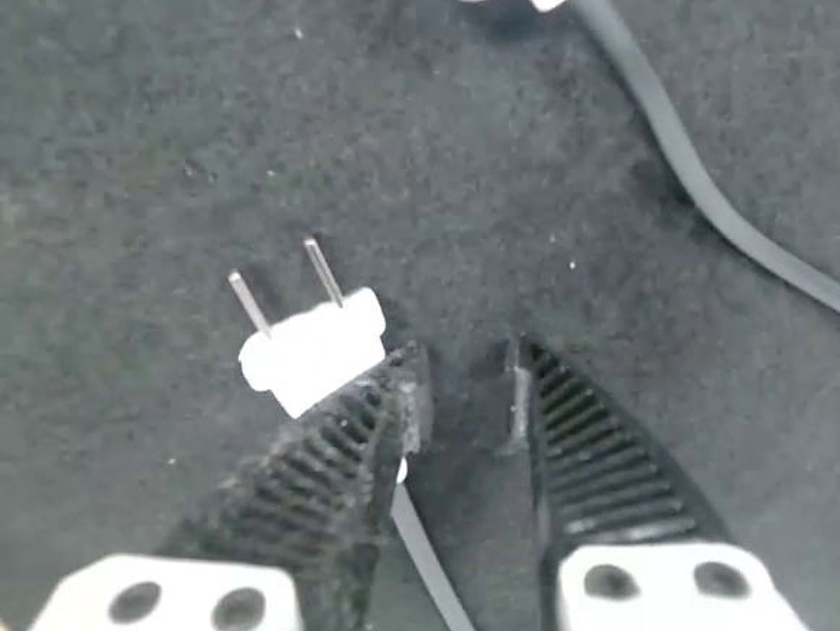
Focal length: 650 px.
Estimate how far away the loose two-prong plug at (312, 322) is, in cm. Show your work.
Physical span ~ 2.6 cm
Edge pixels: (238, 356), (375, 294)
Apparent span = sqrt((375 - 238)**2 + (356 - 294)**2) = 150 px
Depth = focal length * physical span / apparent span = 650 * 2.6 / 150 = 11.3 cm
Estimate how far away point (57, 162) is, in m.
0.094
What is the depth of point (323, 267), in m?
0.109
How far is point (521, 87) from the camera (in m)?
0.104
